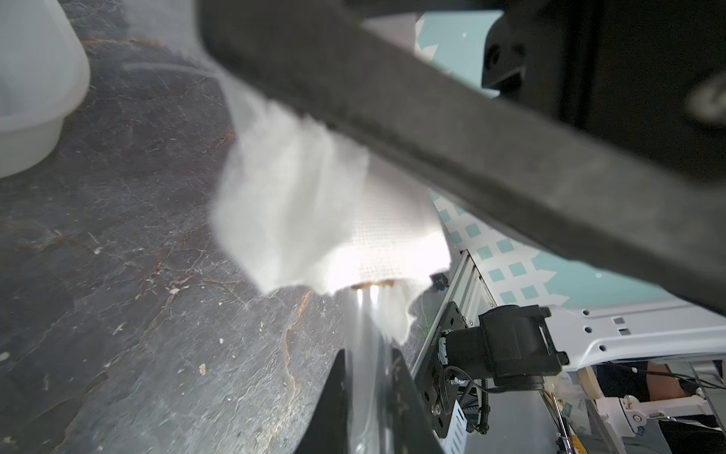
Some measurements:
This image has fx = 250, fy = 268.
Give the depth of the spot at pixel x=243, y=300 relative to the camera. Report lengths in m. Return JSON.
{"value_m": 0.210}
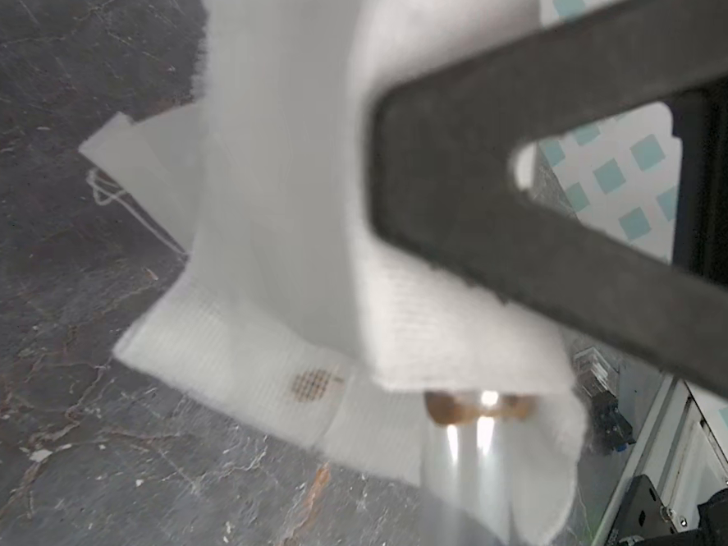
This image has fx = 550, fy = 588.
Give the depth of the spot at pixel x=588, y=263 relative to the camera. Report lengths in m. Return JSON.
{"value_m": 0.061}
